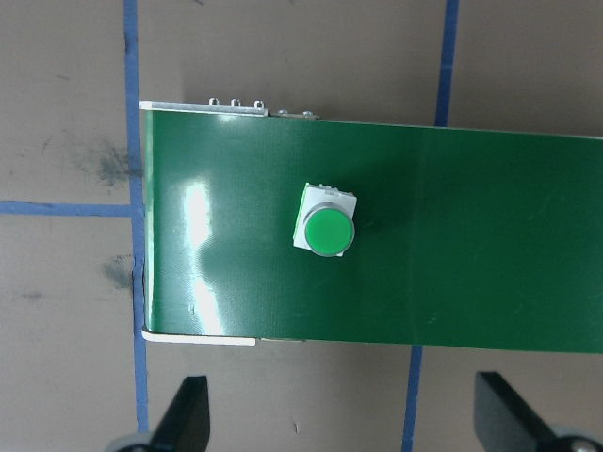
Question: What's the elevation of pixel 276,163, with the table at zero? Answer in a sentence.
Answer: It's 2.7 inches up.

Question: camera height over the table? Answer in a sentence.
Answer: The camera is at 14.0 inches.

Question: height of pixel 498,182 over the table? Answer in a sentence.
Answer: Its height is 2.7 inches.

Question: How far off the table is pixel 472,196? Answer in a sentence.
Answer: Its height is 2.7 inches.

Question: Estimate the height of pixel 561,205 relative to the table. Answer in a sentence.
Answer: It's 2.7 inches up.

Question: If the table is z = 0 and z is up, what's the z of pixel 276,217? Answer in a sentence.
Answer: Its height is 2.7 inches.

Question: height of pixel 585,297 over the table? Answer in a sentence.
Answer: It's 2.8 inches up.

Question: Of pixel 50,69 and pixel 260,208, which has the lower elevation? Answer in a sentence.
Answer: Pixel 50,69 is lower.

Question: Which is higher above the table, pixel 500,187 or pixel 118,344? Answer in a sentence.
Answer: It's pixel 500,187.

